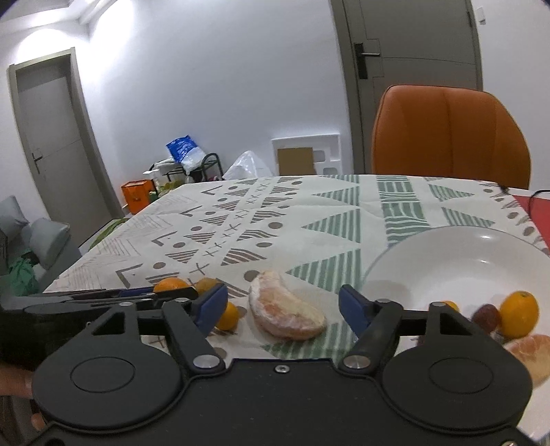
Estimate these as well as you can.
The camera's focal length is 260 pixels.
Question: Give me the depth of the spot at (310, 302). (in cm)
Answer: Looks like 22cm.

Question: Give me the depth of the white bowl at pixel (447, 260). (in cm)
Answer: Looks like 20cm.

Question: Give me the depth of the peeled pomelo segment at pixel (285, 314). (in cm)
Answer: Looks like 19cm.

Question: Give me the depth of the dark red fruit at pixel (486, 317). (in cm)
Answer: Looks like 13cm.

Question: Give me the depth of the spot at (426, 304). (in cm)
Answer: Looks like 18cm.

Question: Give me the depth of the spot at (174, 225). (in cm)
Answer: Looks like 39cm.

